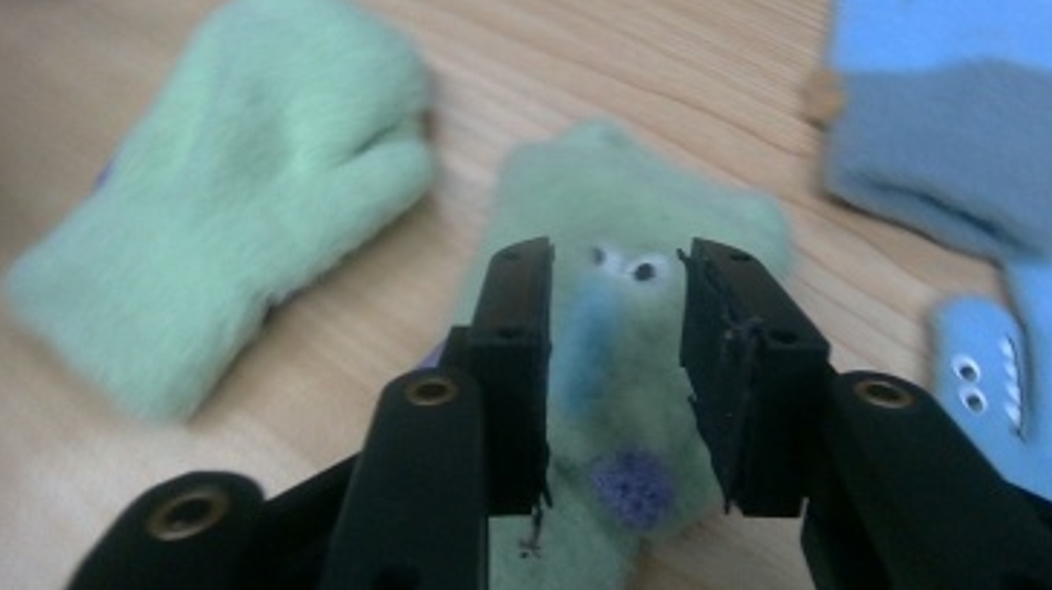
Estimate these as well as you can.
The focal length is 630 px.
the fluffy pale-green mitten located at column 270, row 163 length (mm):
107
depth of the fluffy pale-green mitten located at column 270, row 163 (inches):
6
